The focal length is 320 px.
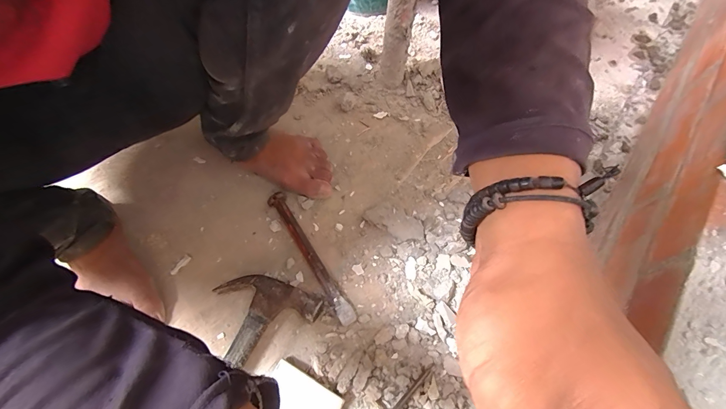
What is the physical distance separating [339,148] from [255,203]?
6.25 inches

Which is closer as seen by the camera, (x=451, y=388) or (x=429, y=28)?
(x=451, y=388)

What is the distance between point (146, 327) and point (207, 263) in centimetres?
26.0

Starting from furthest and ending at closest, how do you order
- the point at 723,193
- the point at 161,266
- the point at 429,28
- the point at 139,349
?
the point at 429,28
the point at 161,266
the point at 723,193
the point at 139,349

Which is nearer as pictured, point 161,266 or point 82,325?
point 82,325

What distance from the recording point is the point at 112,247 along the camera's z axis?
0.399 m

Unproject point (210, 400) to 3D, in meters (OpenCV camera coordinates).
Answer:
(-0.071, 0.091, 0.150)

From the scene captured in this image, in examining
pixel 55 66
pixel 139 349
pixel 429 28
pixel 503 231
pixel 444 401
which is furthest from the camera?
pixel 429 28

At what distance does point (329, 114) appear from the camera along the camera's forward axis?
56.6 centimetres

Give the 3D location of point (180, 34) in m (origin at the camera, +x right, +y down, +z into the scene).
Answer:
(-0.144, -0.134, 0.255)

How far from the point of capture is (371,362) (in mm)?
370

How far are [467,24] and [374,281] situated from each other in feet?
1.033

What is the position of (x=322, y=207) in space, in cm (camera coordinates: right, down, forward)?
(-5.9, 0.4, 47.4)

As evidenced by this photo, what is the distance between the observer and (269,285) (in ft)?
1.284

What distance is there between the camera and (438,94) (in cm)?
57.2

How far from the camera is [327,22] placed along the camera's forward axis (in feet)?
0.834

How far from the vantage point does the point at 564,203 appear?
0.421ft

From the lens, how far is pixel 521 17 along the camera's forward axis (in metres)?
0.162

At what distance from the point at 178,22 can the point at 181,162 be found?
1.053ft

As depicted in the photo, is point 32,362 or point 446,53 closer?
point 32,362

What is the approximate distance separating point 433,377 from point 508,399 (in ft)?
0.967

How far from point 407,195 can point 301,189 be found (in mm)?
158

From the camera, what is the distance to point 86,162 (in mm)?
380
